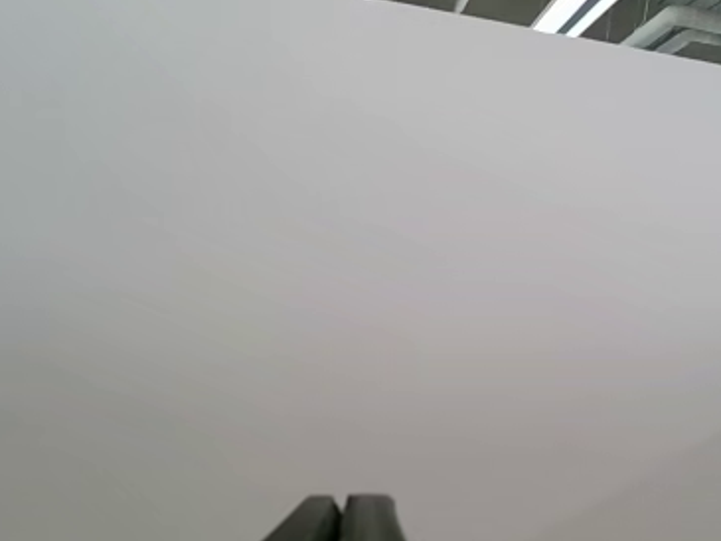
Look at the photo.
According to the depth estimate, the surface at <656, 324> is 0.51 meters from the camera.
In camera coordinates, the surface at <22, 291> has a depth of 0.51 meters.
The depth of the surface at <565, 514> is 0.52 meters.
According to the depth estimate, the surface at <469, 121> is 0.50 meters from the camera.
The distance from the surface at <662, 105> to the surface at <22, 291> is 0.44 meters.
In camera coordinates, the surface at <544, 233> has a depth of 0.51 meters.
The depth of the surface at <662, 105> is 0.50 meters.
